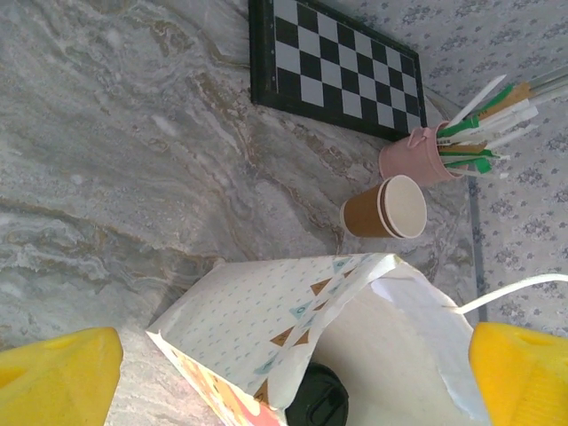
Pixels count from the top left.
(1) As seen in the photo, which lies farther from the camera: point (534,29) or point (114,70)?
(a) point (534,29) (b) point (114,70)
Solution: a
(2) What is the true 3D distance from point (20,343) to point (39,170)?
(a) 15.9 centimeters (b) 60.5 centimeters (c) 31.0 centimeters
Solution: a
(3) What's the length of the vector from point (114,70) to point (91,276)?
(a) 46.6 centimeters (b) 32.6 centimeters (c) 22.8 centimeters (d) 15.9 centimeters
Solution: c
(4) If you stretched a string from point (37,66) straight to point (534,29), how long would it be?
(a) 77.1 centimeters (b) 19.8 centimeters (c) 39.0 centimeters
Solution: a
